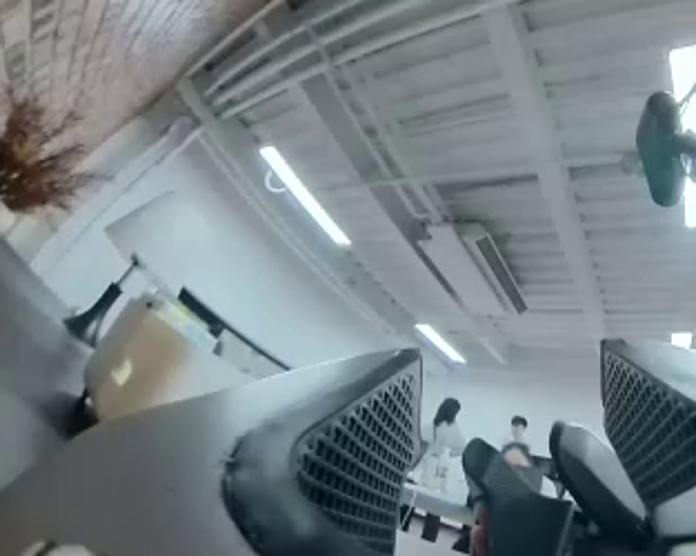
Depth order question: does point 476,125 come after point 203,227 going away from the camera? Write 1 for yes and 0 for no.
0
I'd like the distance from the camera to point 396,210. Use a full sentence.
The distance from the camera to point 396,210 comes out to 3.06 metres.
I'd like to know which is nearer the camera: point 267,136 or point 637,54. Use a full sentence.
Depth-wise, of point 267,136 and point 637,54, the nearer is point 637,54.
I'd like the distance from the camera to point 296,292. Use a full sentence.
From where the picture was taken, point 296,292 is about 4.47 metres away.
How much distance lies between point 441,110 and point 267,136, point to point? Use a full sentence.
The estimated distance from point 267,136 to point 441,110 is 2.10 metres.
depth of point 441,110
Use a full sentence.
The depth at point 441,110 is 2.15 metres.
